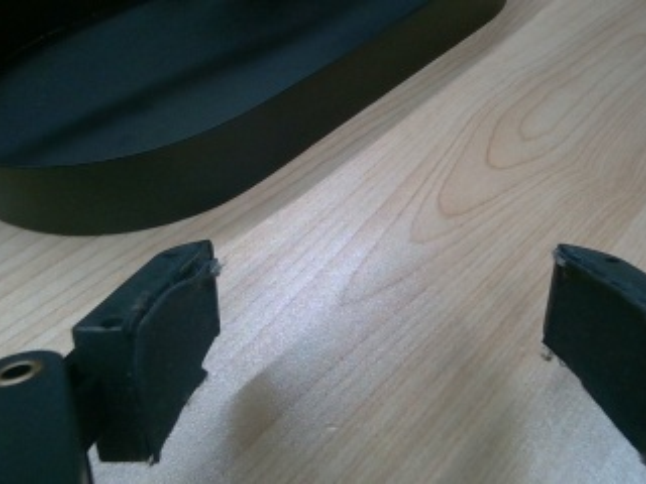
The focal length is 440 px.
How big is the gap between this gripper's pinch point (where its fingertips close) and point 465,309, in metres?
0.03

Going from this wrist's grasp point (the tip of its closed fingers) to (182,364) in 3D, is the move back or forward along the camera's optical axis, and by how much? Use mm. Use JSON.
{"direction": "back", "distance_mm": 35}

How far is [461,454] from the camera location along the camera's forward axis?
0.332 ft

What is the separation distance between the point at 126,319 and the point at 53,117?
15.1 centimetres

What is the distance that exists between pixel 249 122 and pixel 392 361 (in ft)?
0.27

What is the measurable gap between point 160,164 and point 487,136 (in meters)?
0.12

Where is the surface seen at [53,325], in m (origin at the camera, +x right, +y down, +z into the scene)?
(-0.076, 0.024, 0.126)

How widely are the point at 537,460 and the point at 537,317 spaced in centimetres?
3.8

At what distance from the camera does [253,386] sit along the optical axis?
0.11 metres

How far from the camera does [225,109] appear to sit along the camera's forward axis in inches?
6.97

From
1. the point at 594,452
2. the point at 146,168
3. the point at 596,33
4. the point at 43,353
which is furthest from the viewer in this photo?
the point at 596,33

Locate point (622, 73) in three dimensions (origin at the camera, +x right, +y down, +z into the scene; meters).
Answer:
(0.130, -0.073, 0.183)

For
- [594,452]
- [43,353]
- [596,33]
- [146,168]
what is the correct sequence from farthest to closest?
[596,33] > [146,168] > [594,452] > [43,353]

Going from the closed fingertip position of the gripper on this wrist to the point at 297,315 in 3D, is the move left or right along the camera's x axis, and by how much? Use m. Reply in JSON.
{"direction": "left", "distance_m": 0.021}

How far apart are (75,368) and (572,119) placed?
0.593 feet

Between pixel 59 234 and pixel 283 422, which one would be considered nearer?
pixel 283 422

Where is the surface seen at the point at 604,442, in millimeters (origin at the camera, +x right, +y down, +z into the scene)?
(67, 48, 101)

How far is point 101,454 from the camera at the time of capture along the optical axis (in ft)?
0.23

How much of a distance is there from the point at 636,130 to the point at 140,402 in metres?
0.19

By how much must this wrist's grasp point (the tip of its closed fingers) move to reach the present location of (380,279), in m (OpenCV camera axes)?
(0.003, 0.004, 0.017)

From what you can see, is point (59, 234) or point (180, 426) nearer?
point (180, 426)

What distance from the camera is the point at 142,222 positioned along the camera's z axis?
0.14 m

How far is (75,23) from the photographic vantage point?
0.711 ft

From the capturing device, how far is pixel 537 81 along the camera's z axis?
18.2 centimetres

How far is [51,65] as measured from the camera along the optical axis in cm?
19.9

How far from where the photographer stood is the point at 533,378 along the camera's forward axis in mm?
111

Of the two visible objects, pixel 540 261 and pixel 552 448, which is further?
pixel 540 261
